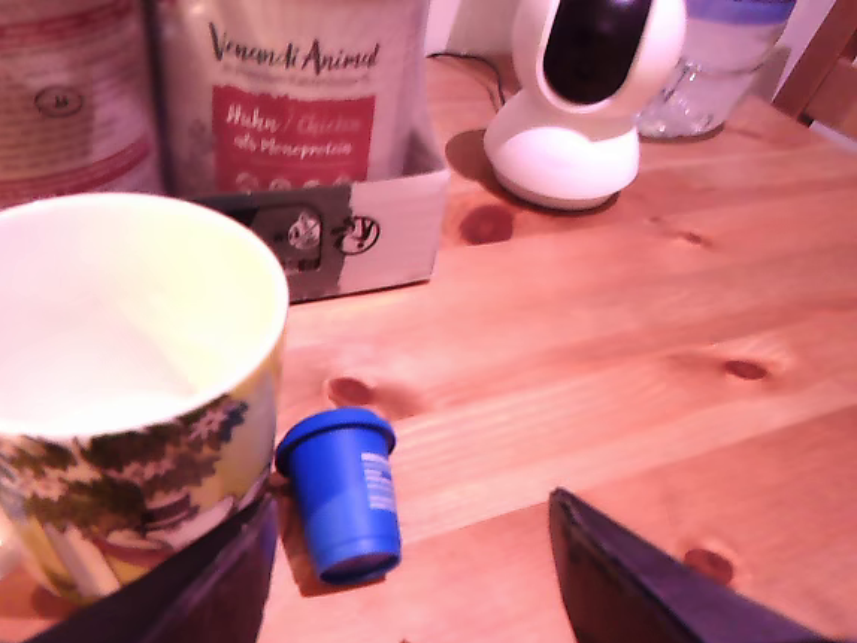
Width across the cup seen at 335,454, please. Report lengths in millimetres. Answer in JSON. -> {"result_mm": 27}
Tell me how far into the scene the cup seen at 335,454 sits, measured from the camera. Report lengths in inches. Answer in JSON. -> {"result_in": 7.4}
